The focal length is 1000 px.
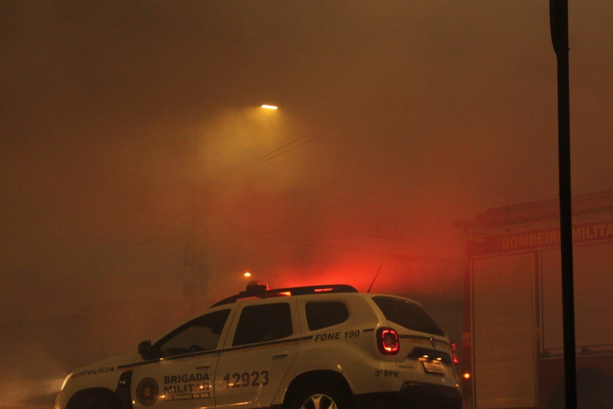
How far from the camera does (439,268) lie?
93.1ft

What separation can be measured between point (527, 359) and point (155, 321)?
2066cm

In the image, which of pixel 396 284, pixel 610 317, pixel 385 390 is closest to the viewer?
pixel 385 390

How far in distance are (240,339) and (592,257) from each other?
248 inches

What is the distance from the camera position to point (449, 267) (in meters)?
27.8

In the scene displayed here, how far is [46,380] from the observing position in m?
26.4

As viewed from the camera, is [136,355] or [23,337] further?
[23,337]

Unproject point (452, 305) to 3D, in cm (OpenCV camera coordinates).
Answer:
(433, 298, 2926)

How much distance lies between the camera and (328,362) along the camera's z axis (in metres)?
8.41

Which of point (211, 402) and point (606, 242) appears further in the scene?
point (606, 242)

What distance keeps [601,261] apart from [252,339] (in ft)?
20.5

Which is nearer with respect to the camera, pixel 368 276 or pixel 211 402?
pixel 211 402

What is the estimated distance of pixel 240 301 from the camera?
9.37 meters

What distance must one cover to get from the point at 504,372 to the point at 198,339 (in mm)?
6190

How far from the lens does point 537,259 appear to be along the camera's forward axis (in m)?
14.3

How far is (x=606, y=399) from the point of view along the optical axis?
12577mm

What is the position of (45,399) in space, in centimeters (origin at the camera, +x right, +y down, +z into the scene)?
(-531, 399, 2073)

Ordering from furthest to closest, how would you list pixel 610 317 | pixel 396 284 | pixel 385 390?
1. pixel 396 284
2. pixel 610 317
3. pixel 385 390

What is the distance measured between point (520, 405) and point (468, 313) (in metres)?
1.80

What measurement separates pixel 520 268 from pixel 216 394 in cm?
681

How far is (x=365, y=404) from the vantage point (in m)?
8.20

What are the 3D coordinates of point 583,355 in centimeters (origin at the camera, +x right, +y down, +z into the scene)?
(371, 202, 1307)

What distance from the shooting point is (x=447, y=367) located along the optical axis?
906 cm
